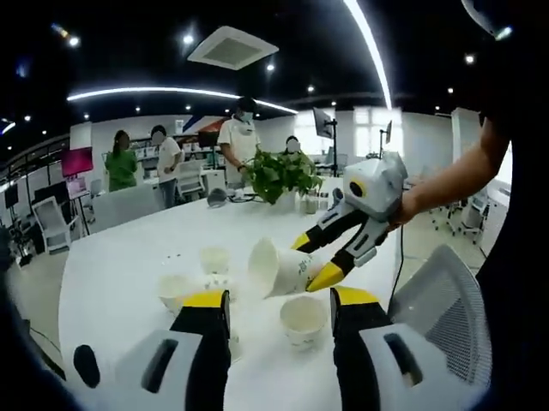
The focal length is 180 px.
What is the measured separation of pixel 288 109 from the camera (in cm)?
560.7

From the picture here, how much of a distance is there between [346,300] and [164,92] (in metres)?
5.302

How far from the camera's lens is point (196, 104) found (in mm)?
4675

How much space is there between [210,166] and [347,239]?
14.107ft

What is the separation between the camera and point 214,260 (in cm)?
38.4

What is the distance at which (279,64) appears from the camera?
9.505ft

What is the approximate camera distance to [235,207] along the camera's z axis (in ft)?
3.401

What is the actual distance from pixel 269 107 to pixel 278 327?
6322 millimetres

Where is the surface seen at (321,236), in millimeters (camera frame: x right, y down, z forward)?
(63, 47, 260)

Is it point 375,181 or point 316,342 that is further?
point 316,342

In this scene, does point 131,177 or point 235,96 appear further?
point 235,96

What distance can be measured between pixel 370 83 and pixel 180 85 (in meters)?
4.558

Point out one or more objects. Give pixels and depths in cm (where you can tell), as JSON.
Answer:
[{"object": "upright empty cup", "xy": [302, 318], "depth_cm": 23.1}, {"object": "potted plant", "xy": [279, 175], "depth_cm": 82.4}, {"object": "grey mesh chair", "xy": [446, 291]}]

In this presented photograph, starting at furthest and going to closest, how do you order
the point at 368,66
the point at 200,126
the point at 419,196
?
the point at 200,126 > the point at 368,66 > the point at 419,196

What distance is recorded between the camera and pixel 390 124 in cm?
230.4

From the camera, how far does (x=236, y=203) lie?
3.640 ft

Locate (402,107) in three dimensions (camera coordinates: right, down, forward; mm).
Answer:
(3854, -3022, 4035)

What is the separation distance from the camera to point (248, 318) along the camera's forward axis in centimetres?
31.3
